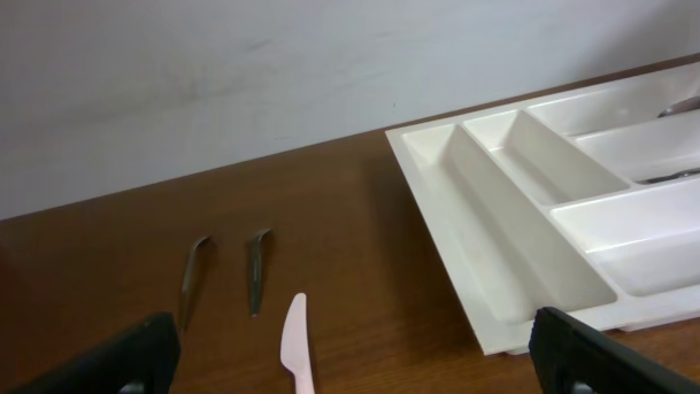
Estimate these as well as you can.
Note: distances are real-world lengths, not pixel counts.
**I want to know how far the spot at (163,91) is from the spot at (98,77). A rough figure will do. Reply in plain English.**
The segment joining the spot at (163,91) and the spot at (98,77) has a length of 8 cm.

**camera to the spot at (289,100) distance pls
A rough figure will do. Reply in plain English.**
The spot at (289,100) has a depth from the camera of 57 cm.

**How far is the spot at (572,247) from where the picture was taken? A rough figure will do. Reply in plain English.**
Seen from the camera, the spot at (572,247) lies at a depth of 26 cm.

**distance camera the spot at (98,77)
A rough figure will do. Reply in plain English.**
Along the camera's viewing axis, the spot at (98,77) is 52 cm out.

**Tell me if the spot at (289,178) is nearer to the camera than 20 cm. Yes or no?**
no

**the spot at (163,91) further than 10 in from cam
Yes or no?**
yes

